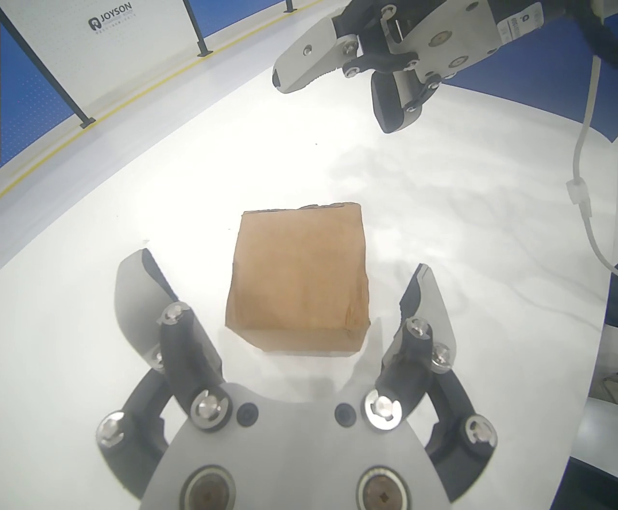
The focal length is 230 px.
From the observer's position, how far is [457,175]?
25.3 centimetres

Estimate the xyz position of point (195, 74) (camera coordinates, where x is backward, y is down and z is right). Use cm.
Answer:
(-220.9, -179.8, -104.6)

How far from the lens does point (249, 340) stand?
0.151 m

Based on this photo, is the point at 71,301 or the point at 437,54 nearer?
the point at 437,54

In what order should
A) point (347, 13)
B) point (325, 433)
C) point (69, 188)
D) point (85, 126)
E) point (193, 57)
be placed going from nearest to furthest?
1. point (325, 433)
2. point (347, 13)
3. point (69, 188)
4. point (85, 126)
5. point (193, 57)

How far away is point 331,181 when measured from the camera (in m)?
0.280

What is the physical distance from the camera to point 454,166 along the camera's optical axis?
261 millimetres

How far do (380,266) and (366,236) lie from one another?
0.036 metres

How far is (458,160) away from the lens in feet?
0.868

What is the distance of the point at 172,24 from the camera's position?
2.056 m

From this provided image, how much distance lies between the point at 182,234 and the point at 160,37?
300.5cm

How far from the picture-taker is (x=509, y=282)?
0.612 feet

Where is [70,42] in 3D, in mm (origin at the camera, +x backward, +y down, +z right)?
(-1637, -1760, -1905)

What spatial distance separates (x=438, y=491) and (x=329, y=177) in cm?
28.1

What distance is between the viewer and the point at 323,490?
4.4 cm

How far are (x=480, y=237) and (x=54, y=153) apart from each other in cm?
312.4

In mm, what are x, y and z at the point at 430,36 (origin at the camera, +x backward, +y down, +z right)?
(-113, -115, 69)

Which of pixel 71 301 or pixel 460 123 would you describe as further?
pixel 460 123

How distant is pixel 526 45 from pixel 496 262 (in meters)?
0.341

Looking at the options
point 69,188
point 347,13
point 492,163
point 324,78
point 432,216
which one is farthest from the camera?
point 69,188

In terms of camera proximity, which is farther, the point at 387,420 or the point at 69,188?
the point at 69,188

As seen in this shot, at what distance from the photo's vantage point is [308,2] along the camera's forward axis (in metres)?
2.752

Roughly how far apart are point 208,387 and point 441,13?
7.22 inches
